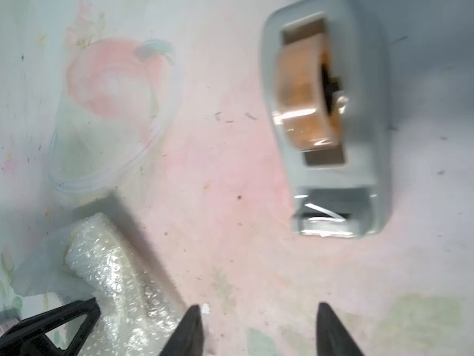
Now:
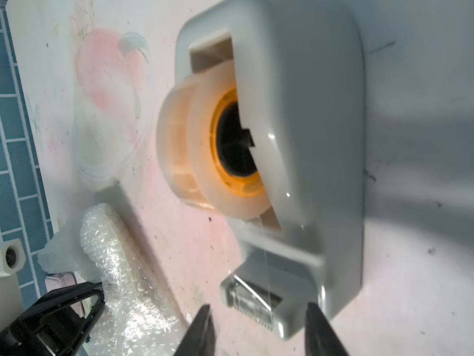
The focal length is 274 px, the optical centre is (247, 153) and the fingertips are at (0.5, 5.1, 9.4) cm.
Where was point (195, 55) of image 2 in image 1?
[284, 33]
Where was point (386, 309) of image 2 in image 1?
[410, 226]
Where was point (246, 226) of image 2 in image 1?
[308, 171]
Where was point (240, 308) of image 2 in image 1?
[312, 232]
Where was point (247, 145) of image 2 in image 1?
[333, 94]
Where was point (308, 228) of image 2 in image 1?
[369, 155]
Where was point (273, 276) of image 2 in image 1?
[334, 206]
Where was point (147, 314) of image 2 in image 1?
[155, 318]
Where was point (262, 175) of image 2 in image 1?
[342, 115]
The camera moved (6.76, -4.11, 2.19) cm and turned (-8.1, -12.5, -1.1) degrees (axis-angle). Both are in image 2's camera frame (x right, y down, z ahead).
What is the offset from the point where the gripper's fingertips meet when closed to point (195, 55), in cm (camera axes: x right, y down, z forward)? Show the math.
In image 1: (284, 33)
Lens distortion: small
Without the rotation = (284, 33) rotated by (8.1, 12.5, 1.1) degrees = (357, -24)
Disparity in x = 357 - 195 = 162 px
Pixels from centre = 357 - 247 = 110 px
Depth = (focal length * move right - pixels from centre * move ahead) / disparity = (274 * 6.76 - 110 * 2.19) / 162 = (1852.24 - 240.9) / 162 = 1611.34 / 162 = 9.9 cm
Right of the camera: about -1.9 cm
Down from the camera: about -3.3 cm
Offset = (right, down, depth) - fingertips = (-1.9, -3.3, 9.9) - (0.5, 5.1, 9.4) = (-2.4, -8.4, 0.5) cm
Between the fingers? no
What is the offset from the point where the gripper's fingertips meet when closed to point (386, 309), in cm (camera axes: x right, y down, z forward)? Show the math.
In image 1: (410, 226)
Lens distortion: small
Without the rotation = (410, 226) rotated by (8.1, 12.5, 1.1) degrees = (496, 199)
Disparity in x = 496 - 386 = 110 px
Pixels from centre = 496 - 247 = 249 px
Depth = (focal length * move right - pixels from centre * move ahead) / disparity = (274 * 6.76 - 249 * 2.19) / 110 = (1852.24 - 545.31) / 110 = 1306.93 / 110 = 11.9 cm
Right of the camera: about 6.1 cm
Down from the camera: about 6.4 cm
Offset = (right, down, depth) - fingertips = (6.1, 6.4, 11.9) - (0.5, 5.1, 9.4) = (5.6, 1.3, 2.5) cm
Between the fingers? no
